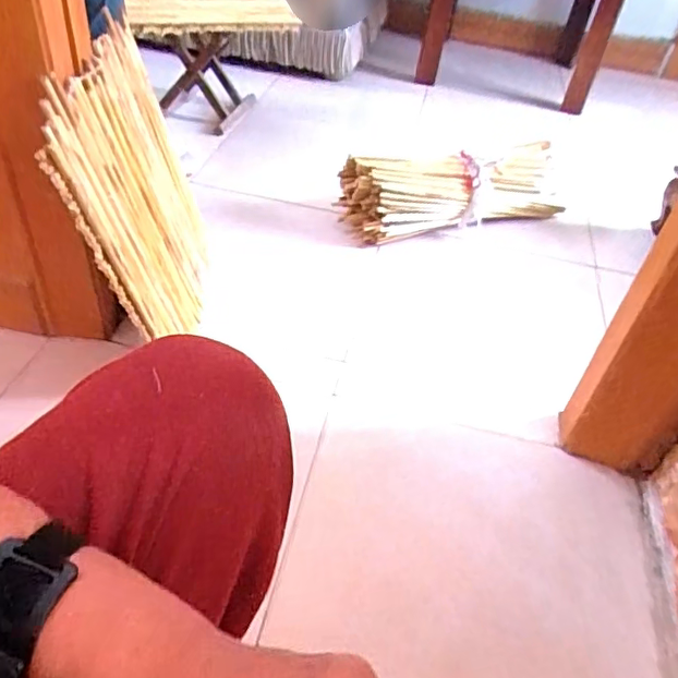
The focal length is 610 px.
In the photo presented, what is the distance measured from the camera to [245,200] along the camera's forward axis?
146.6 cm

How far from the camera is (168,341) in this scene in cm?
41.5

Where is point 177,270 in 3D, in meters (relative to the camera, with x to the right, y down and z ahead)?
(-0.268, -0.113, 1.003)

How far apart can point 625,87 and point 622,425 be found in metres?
1.685

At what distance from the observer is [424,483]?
882 mm

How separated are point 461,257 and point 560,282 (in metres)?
0.234

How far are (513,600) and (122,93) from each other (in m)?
0.908

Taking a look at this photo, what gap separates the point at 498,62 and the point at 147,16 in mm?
1139

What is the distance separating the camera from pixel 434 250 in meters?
1.384

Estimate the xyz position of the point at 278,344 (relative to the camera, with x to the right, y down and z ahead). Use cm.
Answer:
(-15.3, 1.5, 153.8)

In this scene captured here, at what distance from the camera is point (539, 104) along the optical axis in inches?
80.63

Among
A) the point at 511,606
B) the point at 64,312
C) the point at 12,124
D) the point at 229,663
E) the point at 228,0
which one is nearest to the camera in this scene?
the point at 229,663

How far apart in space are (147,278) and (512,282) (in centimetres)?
85.3

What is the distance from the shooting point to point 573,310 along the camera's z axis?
1388mm

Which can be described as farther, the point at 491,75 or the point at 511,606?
the point at 491,75

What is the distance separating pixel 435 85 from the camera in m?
1.982

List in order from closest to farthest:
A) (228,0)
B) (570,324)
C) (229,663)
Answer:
(229,663) < (570,324) < (228,0)

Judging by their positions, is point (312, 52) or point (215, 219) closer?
point (215, 219)

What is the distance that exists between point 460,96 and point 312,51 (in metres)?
0.541

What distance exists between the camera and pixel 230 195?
147.2 centimetres

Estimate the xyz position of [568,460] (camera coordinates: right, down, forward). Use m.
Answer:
(0.362, 0.192, 0.956)

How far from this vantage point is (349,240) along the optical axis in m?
1.393

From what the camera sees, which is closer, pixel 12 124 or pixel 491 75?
pixel 12 124
